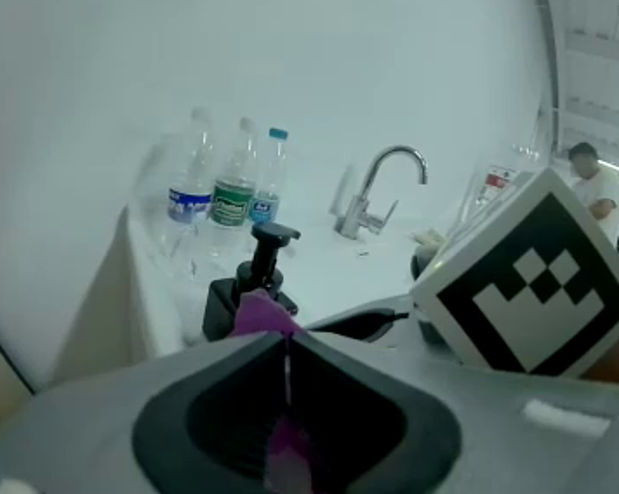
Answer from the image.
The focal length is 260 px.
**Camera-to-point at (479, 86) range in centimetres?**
Approximately 97.6 centimeters.

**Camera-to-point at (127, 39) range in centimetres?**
Approximately 25.1 centimeters.

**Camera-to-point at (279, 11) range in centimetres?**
Approximately 35.7 centimeters.

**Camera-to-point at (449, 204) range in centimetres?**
Approximately 126.7 centimeters.

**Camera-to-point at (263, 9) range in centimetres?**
Approximately 34.0 centimeters.

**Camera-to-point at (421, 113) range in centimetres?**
Approximately 77.0 centimeters.

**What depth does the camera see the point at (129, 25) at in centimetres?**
It's 24.1 centimeters away.

